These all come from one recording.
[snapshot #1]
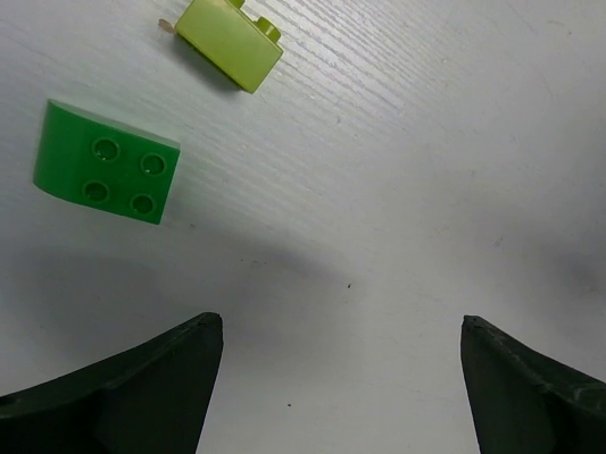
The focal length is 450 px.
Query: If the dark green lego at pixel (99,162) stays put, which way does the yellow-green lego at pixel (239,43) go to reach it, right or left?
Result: left
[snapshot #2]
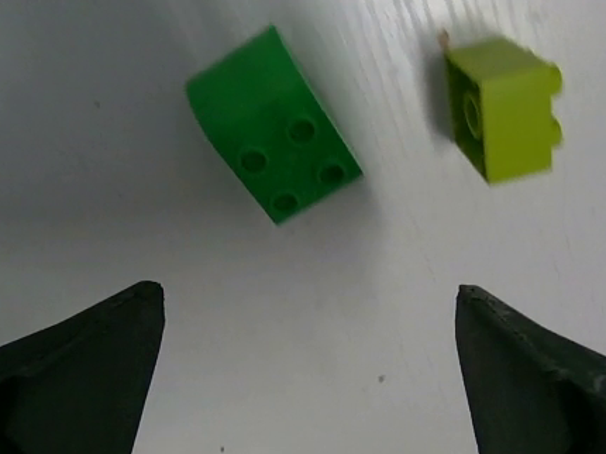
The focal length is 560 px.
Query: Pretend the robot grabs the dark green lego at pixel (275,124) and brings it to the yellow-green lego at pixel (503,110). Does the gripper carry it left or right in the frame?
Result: right
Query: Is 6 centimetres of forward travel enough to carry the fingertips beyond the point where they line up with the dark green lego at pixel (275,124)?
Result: yes
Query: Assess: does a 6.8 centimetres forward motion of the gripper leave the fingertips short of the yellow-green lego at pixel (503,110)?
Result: no
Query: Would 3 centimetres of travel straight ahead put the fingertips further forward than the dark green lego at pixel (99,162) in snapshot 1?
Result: no
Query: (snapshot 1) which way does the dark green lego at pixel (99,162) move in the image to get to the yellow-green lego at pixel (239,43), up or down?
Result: up
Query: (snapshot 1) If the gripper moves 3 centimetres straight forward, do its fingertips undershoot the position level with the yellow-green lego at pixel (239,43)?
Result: yes
